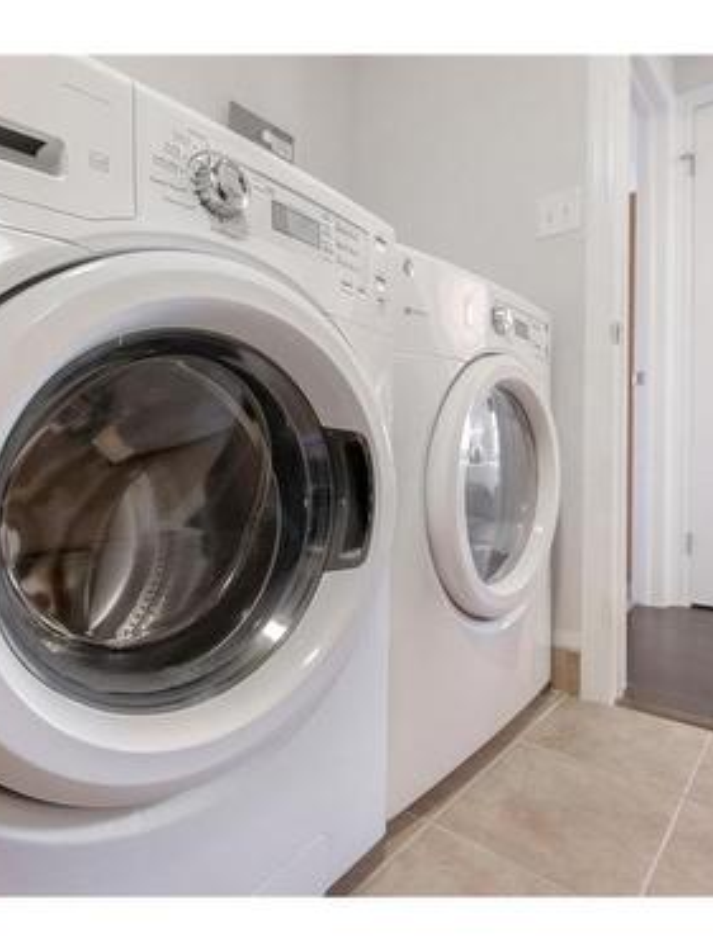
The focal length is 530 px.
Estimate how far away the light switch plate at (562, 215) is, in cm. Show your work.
Edges: (559, 190), (559, 235)
Actual span ≈ 10.1 cm
Span in the image = 235 - 190 = 45 px
Depth = focal length · actual span / span in the image = 530 · 10.1 / 45 = 119.0 cm
